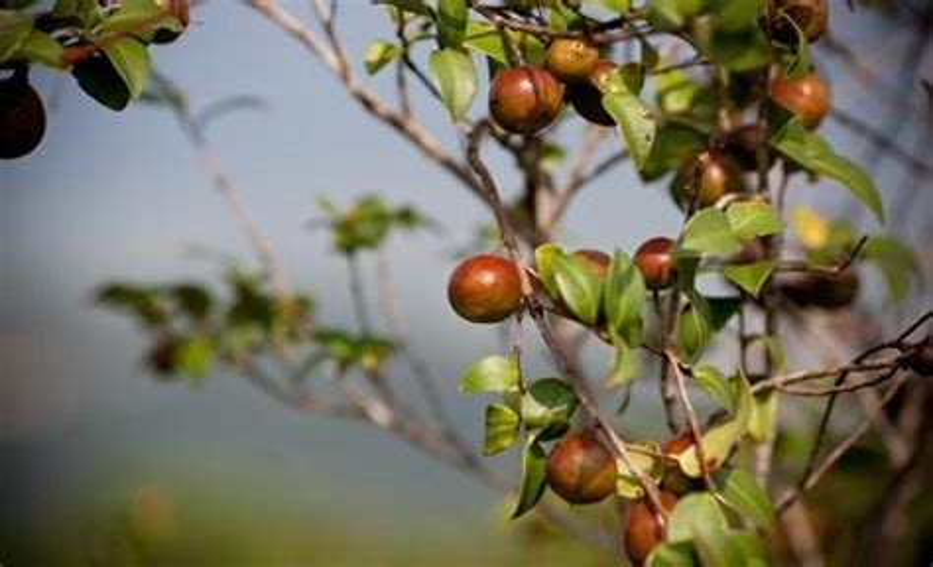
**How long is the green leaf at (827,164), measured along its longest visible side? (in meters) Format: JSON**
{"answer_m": 0.064}

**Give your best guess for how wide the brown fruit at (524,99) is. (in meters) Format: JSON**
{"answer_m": 0.032}

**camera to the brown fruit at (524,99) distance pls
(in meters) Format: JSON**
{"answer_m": 0.855}

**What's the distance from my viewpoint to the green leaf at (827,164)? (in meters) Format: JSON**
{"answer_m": 0.960}

